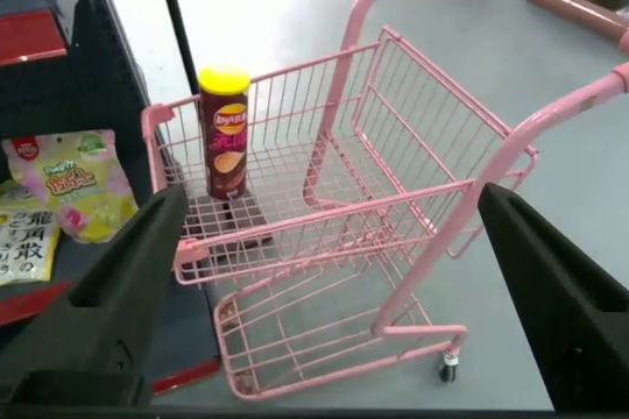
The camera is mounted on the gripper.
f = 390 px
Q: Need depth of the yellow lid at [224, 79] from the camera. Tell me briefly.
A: The yellow lid at [224, 79] sits 50.6 cm from the camera.
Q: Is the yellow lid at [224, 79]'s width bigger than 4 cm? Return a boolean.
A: true
